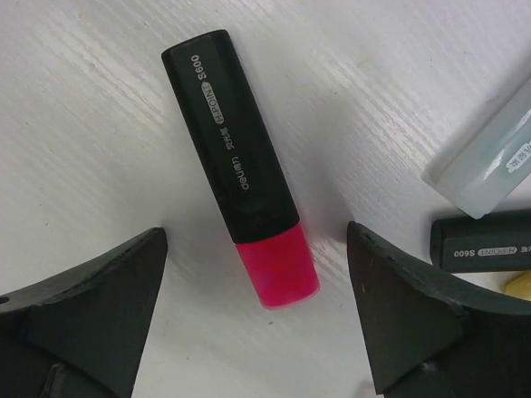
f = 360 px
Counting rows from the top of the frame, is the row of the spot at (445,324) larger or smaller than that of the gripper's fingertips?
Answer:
larger
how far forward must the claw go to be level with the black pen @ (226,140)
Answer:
1.0 cm
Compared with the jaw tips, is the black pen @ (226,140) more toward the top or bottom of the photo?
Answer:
top
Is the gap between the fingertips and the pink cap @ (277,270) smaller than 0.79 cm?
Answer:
nope
